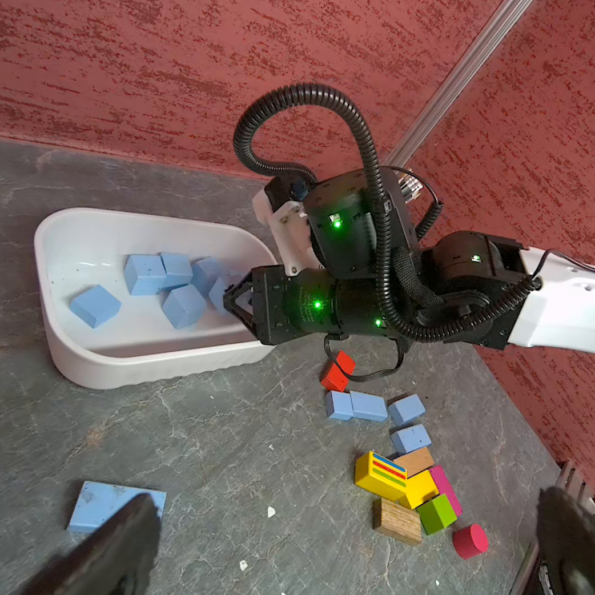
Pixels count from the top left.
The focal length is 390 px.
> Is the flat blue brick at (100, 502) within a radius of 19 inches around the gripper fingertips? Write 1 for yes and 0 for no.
1
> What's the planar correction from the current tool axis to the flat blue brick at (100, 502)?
left by 7.2 inches, down by 6.7 inches
